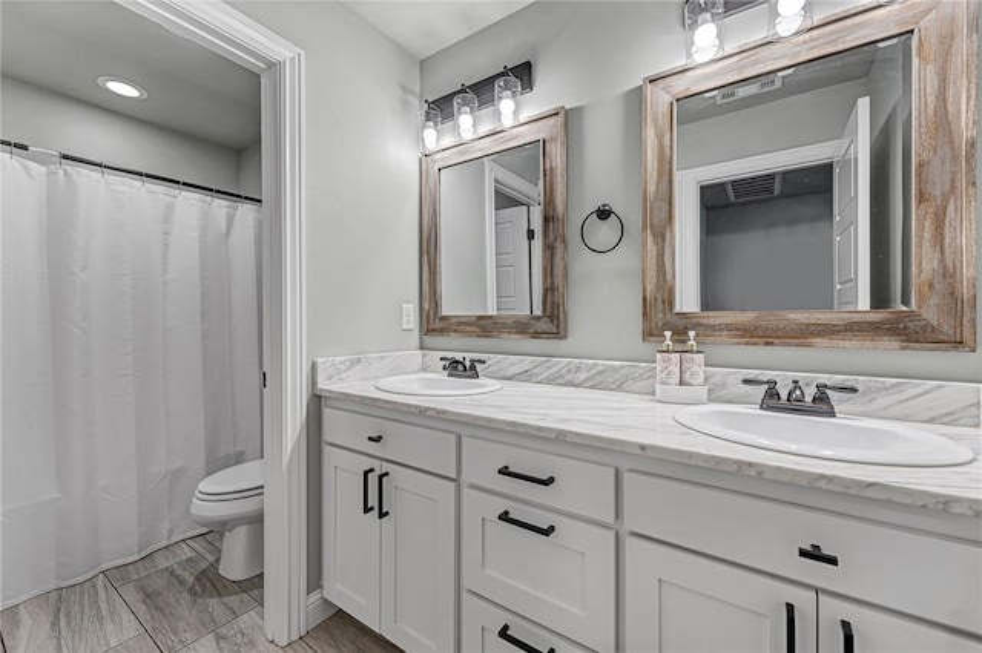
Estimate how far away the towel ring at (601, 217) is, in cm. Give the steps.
Edge pixels: (604, 202), (604, 254)
Physical size ≈ 18.8 cm
Size in the image = 254 - 202 = 52 px
Focal length ≈ 440 px
Depth = focal length · physical size / size in the image = 440 · 18.8 / 52 = 159.1 cm
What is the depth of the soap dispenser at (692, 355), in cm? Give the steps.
Edge pixels: (692, 330), (692, 386)
Physical size ≈ 17.0 cm
Size in the image = 386 - 330 = 56 px
Depth = focal length · physical size / size in the image = 440 · 17.0 / 56 = 133.6 cm
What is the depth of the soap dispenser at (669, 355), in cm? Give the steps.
Edge pixels: (668, 330), (668, 385)
Physical size ≈ 16.9 cm
Size in the image = 385 - 330 = 55 px
Depth = focal length · physical size / size in the image = 440 · 16.9 / 55 = 135.2 cm
